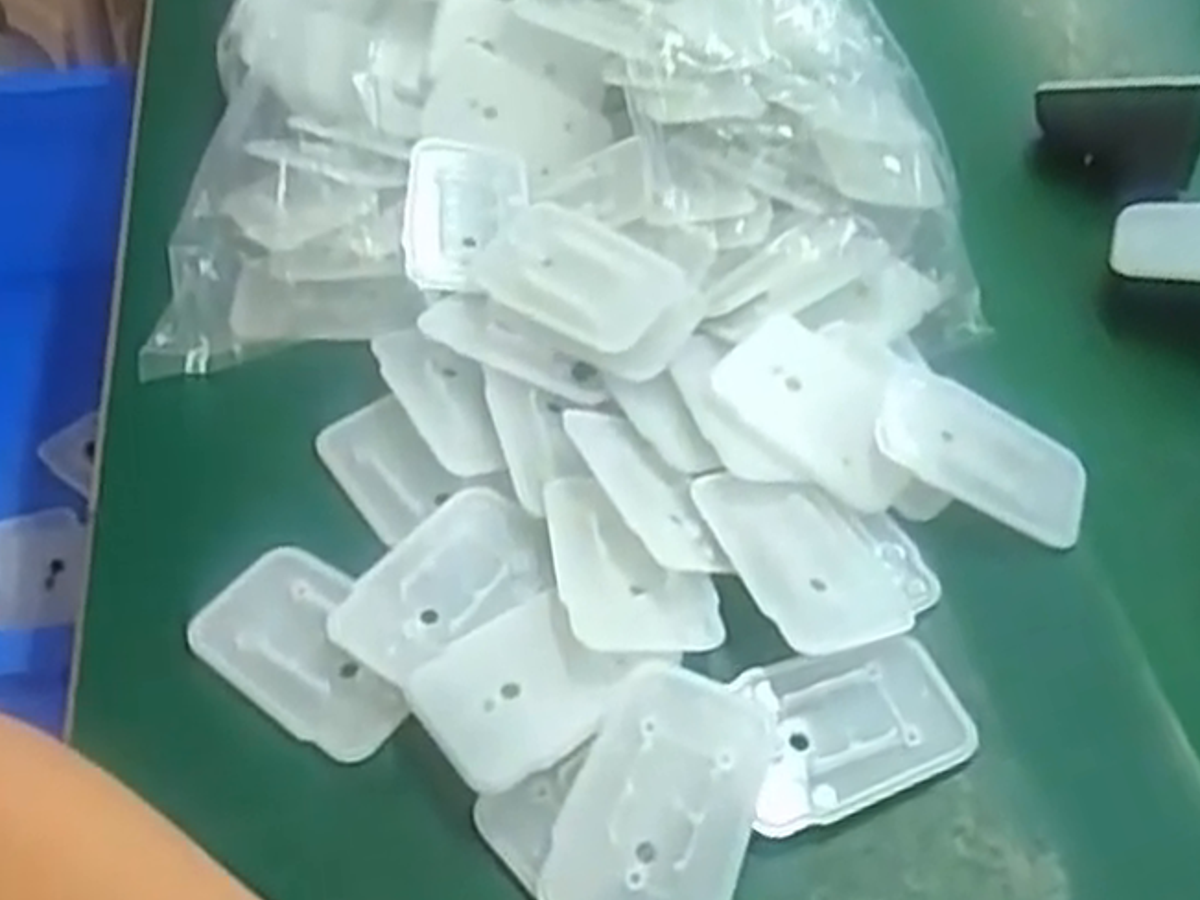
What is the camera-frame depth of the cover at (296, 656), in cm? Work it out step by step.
Edges: (230, 582), (399, 726)
Actual size across the line of sight ≈ 6.3 cm
Size in the image = √((399 − 230)² + (726 − 582)²) = 222 px
Focal length ≈ 1360 px
Depth = focal length × actual size / size in the image = 1360 × 6.3 / 222 = 38.6 cm
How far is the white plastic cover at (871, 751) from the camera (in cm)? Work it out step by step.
Edges: (756, 804), (979, 742)
Actual size across the line of sight ≈ 6.2 cm
Size in the image = √((979 − 756)² + (804 − 742)²) = 231 px
Depth = focal length × actual size / size in the image = 1360 × 6.2 / 231 = 36.5 cm
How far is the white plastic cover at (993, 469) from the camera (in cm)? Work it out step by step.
Edges: (882, 402), (1083, 511)
Actual size across the line of sight ≈ 7.2 cm
Size in the image = √((1083 − 882)² + (511 − 402)²) = 229 px
Depth = focal length × actual size / size in the image = 1360 × 7.2 / 229 = 42.8 cm
